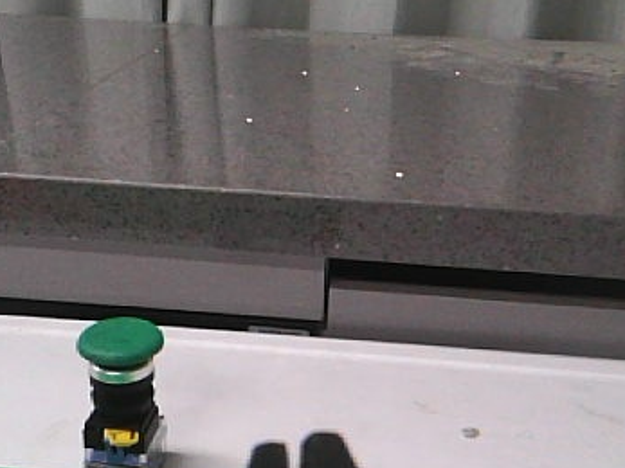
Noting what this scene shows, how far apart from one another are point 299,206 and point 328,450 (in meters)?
0.417

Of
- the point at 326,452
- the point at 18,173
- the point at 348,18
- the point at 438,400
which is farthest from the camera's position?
the point at 348,18

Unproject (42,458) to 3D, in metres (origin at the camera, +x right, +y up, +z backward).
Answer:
(-0.134, -0.111, -0.435)

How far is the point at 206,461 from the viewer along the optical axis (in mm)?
438

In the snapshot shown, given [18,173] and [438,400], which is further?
[18,173]

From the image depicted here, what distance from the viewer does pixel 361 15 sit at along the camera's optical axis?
0.988 m

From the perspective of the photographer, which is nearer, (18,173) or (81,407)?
(81,407)

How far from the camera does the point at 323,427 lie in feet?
1.541

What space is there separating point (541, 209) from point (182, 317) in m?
0.235

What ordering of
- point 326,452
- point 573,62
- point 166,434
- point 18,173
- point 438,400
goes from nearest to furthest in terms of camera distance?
point 326,452, point 166,434, point 438,400, point 18,173, point 573,62

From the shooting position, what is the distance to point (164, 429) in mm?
434

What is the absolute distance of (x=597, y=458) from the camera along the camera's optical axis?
1.491 feet

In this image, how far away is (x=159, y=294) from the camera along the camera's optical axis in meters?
0.569

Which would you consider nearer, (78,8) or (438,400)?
(438,400)

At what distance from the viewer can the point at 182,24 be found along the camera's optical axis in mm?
1018

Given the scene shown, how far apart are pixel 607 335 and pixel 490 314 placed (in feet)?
0.236

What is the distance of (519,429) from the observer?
475 millimetres

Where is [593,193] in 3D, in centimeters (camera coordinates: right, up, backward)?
(16.9, 2.4, -54.1)

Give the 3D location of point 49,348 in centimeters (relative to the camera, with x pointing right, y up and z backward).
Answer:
(-16.0, -7.0, -53.5)

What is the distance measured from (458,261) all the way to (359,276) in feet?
0.214

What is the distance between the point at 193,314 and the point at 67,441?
0.145m

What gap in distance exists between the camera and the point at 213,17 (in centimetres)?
101.8

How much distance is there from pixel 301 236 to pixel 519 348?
0.156 m
